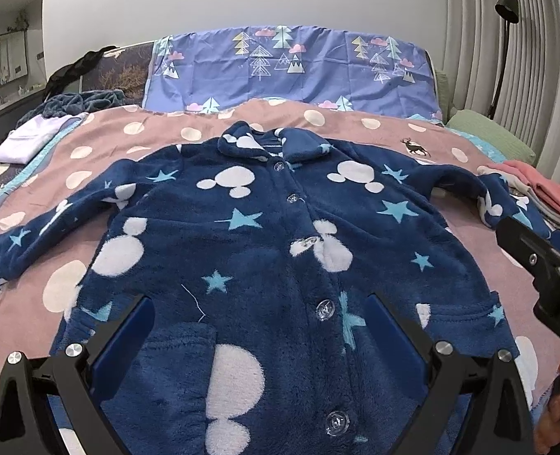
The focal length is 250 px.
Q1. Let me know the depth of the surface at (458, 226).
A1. 290 millimeters.

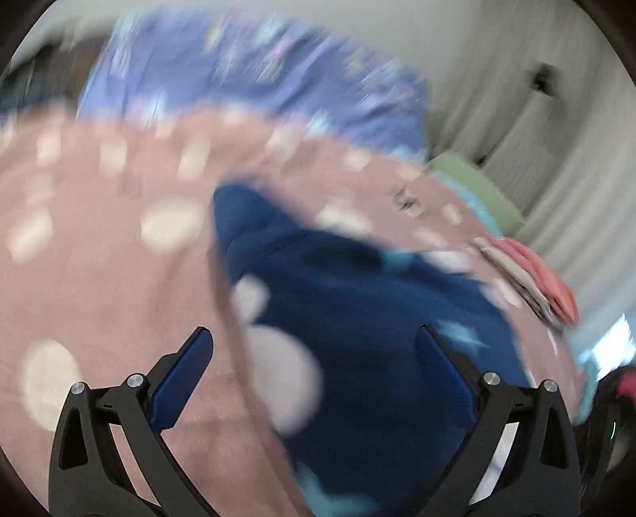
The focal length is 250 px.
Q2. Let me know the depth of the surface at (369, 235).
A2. 319 millimeters.

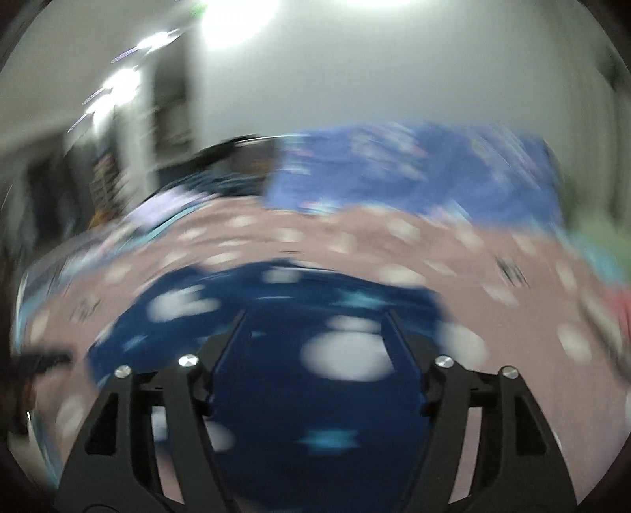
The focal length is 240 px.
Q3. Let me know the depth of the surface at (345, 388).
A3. 178 millimeters.

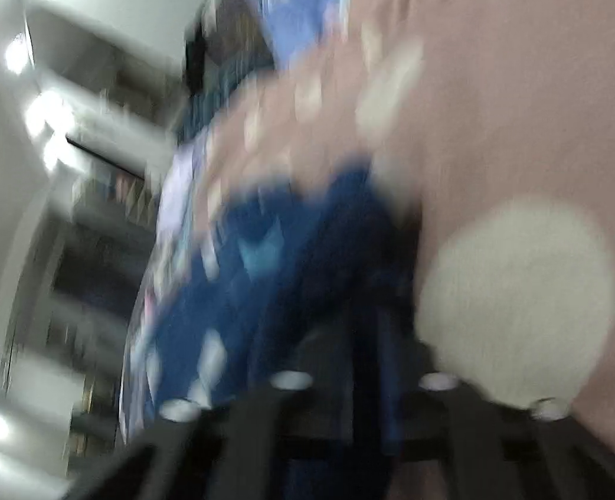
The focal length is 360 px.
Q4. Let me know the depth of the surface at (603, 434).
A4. 60 millimeters.

